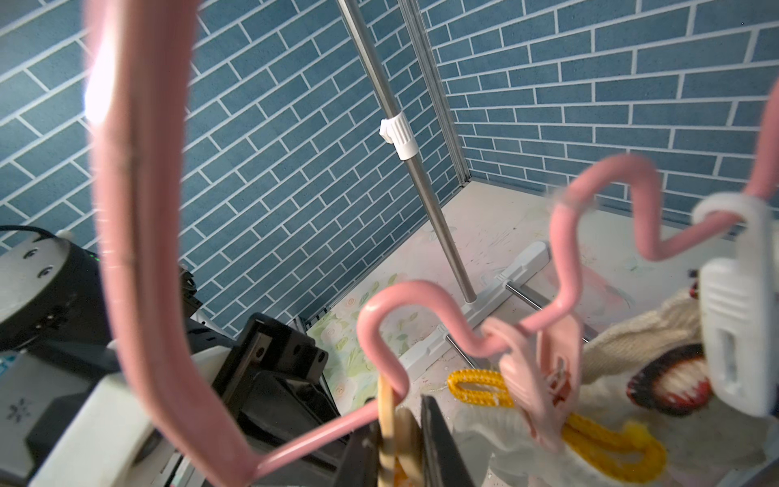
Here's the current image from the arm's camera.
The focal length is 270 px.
the white clip at pixel <396, 132> alignment move from the gripper's centerline - Right 1 millimeter; up 59 millimeters.
forward reach from the fingertips to the white clip at pixel <396, 132> - 314 millimeters.
